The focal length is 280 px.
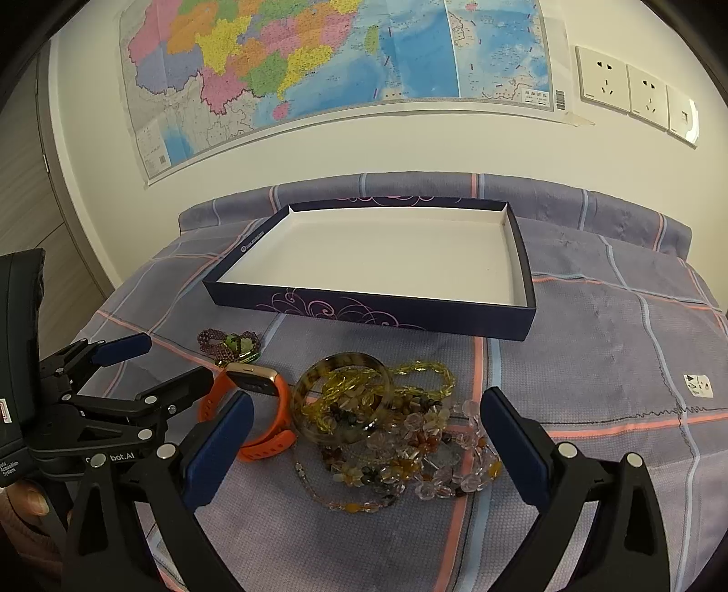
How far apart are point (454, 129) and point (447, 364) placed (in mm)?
327

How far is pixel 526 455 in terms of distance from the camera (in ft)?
0.223

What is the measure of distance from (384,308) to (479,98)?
1.064 ft

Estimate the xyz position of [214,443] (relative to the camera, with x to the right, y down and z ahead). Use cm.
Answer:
(-4.7, 4.0, 7.1)

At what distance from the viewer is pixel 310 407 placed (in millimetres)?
154

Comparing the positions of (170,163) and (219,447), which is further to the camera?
(170,163)

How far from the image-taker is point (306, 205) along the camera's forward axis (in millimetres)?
366

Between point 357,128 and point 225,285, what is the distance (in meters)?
0.299

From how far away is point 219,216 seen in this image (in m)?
0.504

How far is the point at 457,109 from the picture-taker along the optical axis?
28.8cm

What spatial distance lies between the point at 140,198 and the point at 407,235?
0.830 metres

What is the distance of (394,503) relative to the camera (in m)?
0.116

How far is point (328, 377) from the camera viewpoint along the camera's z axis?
0.179 metres

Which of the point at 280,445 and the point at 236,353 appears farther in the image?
the point at 236,353

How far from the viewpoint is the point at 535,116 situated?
0.828 feet

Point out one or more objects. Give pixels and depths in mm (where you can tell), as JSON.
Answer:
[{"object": "amber bangle", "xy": [341, 364]}, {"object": "orange-strapped watch", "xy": [269, 448], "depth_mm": 136}, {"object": "small white tag", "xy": [699, 385]}, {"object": "map", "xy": [318, 68]}, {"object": "dark blue box tray", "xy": [364, 310], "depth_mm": 204}]

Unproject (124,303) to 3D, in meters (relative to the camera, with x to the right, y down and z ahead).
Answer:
(-0.384, -0.018, 0.323)

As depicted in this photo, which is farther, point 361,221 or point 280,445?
point 361,221
